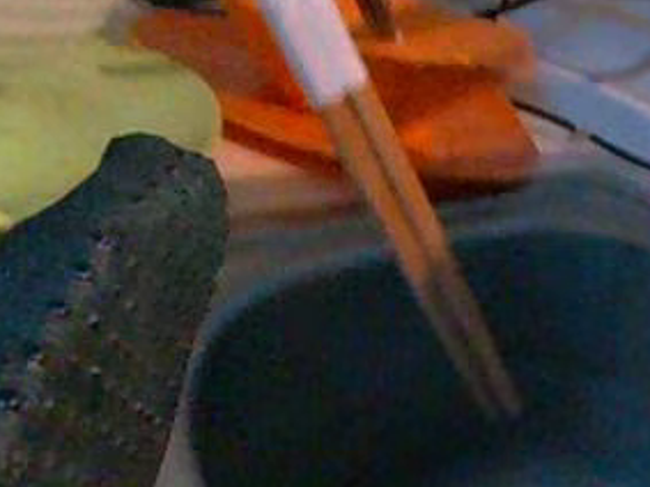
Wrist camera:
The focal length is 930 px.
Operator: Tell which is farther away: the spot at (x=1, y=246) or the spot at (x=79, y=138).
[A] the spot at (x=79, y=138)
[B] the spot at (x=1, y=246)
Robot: A
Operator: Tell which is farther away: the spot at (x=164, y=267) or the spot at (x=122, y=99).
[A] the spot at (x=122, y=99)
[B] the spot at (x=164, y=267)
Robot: A
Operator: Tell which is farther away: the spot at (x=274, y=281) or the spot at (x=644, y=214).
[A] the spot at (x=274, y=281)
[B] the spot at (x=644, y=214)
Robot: B
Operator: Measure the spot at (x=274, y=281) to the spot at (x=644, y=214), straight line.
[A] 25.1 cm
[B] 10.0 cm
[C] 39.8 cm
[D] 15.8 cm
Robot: A
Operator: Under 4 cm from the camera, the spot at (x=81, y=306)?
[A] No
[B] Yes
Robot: A
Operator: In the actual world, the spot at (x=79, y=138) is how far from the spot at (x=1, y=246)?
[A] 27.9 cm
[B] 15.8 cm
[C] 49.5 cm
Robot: A
